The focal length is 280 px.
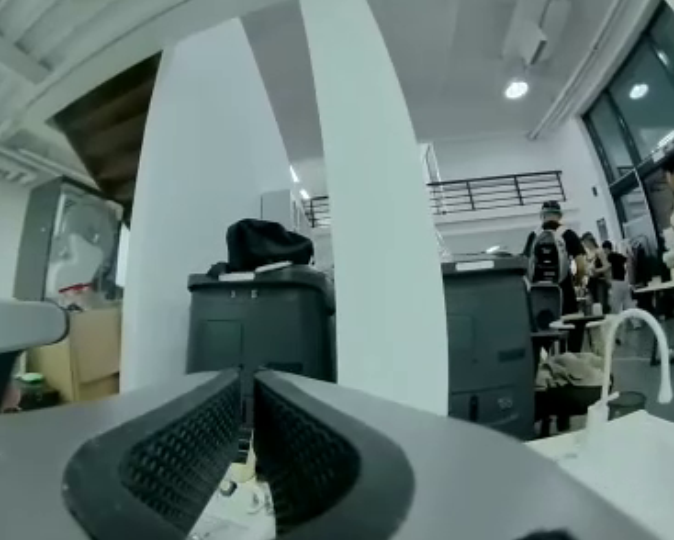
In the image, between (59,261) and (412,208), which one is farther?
(59,261)

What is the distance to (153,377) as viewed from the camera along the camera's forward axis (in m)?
0.908

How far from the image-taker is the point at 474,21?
325.4 centimetres

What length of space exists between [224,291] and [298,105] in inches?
199.18

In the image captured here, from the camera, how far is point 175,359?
3.448ft

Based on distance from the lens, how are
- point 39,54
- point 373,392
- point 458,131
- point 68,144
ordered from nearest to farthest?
point 373,392, point 39,54, point 68,144, point 458,131

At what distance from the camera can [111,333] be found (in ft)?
2.705

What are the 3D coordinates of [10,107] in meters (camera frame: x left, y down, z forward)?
(2.458, -1.234, 0.917)

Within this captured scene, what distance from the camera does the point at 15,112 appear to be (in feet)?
3.053

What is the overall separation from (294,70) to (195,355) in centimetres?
483.4

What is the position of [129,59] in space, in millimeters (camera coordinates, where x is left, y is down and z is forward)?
(1136, -1235, 1010)

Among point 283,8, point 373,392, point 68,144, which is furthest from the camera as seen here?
point 283,8

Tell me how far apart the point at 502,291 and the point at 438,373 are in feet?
1.813

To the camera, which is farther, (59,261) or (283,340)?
(59,261)

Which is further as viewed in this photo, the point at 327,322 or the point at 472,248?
the point at 472,248

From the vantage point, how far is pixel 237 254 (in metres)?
0.979

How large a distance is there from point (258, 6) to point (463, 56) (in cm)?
452.2

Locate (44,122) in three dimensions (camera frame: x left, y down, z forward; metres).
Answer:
(2.208, -1.130, 1.157)

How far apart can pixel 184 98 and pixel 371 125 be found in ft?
3.908

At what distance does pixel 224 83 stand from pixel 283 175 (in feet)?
4.800

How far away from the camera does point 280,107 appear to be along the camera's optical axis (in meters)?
4.718

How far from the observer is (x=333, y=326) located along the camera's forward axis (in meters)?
1.033

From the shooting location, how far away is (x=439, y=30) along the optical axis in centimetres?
332.7
